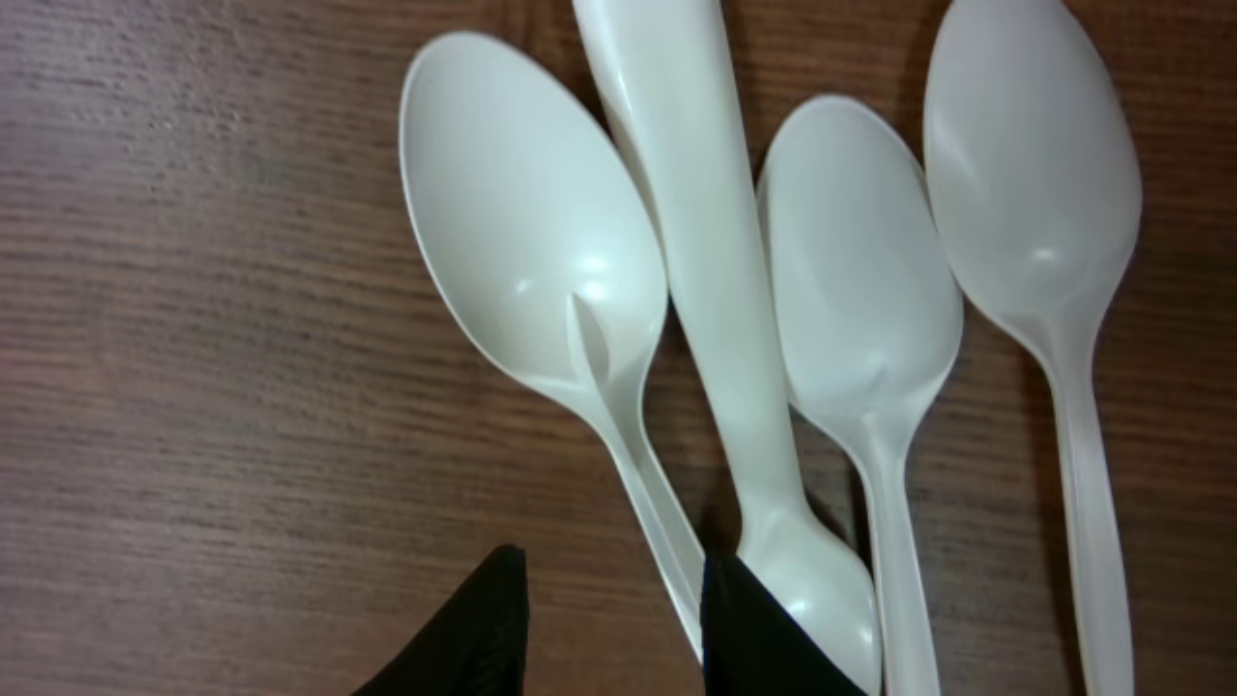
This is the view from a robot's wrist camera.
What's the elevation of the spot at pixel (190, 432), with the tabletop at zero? 0.000 metres
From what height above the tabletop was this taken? 0.114 metres
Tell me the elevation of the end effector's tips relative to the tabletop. 0.033 metres
